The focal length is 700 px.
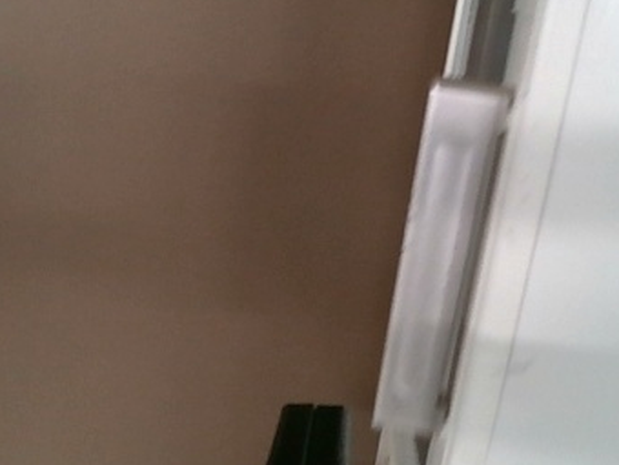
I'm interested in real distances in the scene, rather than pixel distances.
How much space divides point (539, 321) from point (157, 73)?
274 mm

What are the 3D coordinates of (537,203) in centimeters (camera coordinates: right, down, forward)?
(7.4, -0.9, 22.3)

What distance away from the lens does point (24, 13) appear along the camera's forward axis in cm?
40.5

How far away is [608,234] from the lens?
0.739 feet

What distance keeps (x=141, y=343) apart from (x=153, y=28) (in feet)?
0.655

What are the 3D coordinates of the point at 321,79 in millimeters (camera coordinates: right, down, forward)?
(7, -91, 413)

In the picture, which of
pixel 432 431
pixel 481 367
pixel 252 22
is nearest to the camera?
pixel 481 367

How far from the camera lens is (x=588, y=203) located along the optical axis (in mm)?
222

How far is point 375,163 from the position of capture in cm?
42.8

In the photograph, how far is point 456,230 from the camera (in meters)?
0.241

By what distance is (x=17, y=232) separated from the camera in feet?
1.463

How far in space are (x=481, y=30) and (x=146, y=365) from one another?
11.84 inches

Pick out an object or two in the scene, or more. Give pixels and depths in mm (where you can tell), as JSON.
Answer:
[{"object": "handle", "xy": [437, 247], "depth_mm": 244}, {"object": "door", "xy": [494, 28]}]

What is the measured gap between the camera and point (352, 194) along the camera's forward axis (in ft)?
1.424

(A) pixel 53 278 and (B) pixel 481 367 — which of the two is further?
(A) pixel 53 278

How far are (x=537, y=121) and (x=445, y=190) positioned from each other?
0.132ft

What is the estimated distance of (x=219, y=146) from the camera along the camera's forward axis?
42.7 centimetres

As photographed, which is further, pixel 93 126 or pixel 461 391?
pixel 93 126
